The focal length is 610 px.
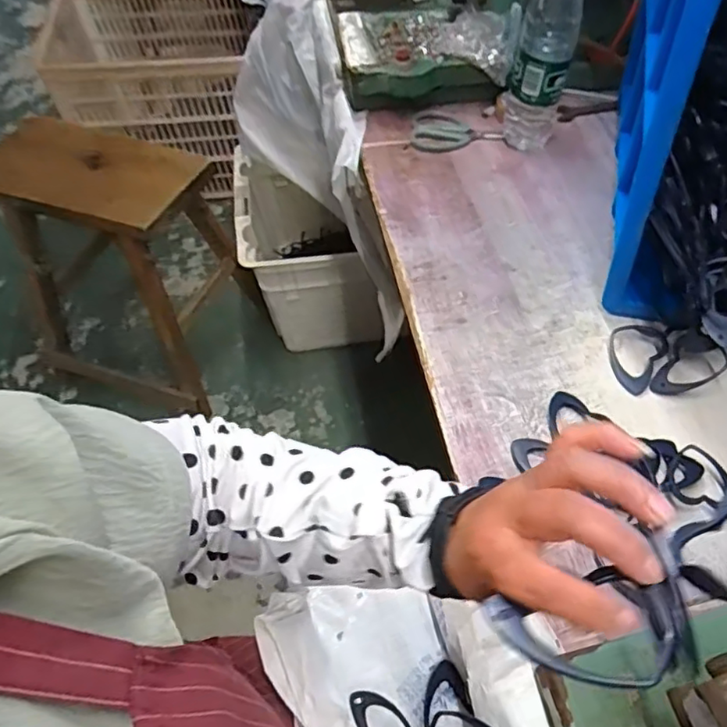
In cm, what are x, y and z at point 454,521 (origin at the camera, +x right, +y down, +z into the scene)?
(5.0, 8.4, 30.9)

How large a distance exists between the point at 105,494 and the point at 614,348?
1.591 ft

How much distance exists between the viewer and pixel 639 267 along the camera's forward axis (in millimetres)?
616

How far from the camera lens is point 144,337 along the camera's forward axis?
5.719 ft

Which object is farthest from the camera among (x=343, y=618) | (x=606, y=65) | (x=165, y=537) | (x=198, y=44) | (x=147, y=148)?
(x=198, y=44)

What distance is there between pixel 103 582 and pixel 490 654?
0.969 ft

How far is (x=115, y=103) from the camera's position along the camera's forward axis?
5.849ft

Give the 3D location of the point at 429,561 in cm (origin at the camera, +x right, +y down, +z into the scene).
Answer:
(3.8, 10.9, 32.0)

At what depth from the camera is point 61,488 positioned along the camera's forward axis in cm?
26.1

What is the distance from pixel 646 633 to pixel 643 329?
320 millimetres

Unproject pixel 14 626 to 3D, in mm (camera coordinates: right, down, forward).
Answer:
(-117, 92, 223)

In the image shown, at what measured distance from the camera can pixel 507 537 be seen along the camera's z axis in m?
0.256

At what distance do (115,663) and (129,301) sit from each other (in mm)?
1538

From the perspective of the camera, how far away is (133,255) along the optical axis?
1218 millimetres

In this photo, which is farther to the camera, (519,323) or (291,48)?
(291,48)

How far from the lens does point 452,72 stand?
83.7cm

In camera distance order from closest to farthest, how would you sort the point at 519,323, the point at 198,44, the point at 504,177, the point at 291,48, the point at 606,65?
the point at 519,323
the point at 504,177
the point at 606,65
the point at 291,48
the point at 198,44

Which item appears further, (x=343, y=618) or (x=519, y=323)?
(x=519, y=323)

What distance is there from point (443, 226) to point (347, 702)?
516 millimetres

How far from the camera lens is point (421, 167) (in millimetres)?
792

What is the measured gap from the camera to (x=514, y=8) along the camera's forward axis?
2.620 ft

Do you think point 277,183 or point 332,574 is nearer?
point 332,574

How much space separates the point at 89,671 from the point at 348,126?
0.766 meters
